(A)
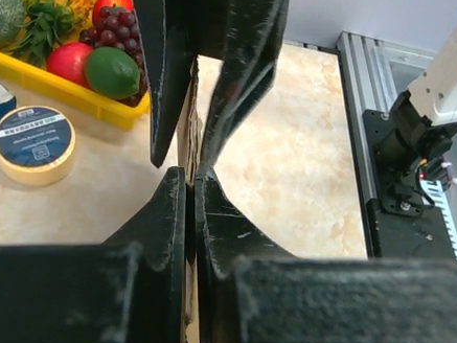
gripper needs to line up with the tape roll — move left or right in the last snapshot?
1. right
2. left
2.

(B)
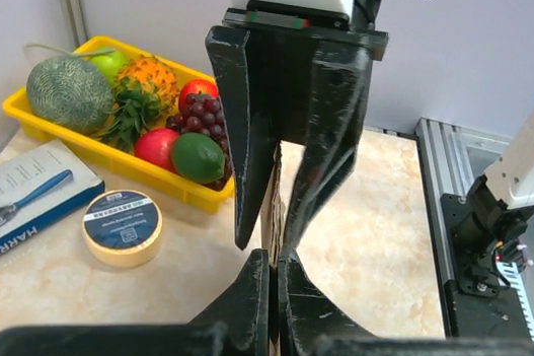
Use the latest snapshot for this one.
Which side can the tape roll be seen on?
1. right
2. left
2.

